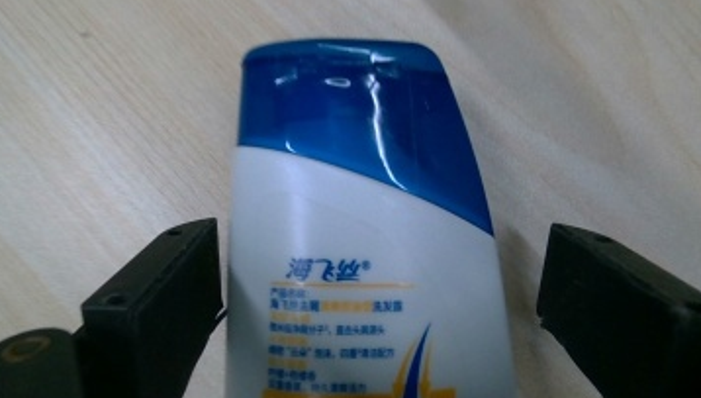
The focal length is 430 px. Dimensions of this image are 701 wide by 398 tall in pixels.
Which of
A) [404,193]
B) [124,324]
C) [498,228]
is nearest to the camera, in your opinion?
[124,324]

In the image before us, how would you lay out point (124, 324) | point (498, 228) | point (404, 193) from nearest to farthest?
point (124, 324) → point (404, 193) → point (498, 228)

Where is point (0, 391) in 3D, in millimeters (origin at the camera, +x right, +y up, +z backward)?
(-41, -23, -48)

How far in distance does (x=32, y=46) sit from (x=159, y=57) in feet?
0.120

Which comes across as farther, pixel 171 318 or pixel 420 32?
pixel 420 32

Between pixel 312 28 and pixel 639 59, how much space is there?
0.283 ft

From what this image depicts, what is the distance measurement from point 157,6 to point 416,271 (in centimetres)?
10.1

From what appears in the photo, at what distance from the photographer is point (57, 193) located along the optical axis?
113 millimetres

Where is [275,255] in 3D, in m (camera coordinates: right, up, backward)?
(-0.014, -0.010, -0.077)

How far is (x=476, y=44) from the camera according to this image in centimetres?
11.5

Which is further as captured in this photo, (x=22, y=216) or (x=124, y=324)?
(x=22, y=216)

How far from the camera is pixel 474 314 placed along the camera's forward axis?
0.260ft

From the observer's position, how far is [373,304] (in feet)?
0.244

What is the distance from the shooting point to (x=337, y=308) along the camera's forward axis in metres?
0.074

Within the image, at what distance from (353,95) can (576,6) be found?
0.076 m

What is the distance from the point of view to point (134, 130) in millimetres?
114

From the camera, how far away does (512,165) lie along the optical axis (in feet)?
0.368

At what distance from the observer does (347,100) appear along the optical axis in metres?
0.079

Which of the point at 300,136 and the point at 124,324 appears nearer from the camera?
the point at 124,324

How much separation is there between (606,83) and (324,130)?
0.082 m

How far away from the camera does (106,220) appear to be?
0.367 ft

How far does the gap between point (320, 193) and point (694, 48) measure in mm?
109

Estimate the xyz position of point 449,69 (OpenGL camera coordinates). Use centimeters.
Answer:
(2.6, 3.4, -11.4)
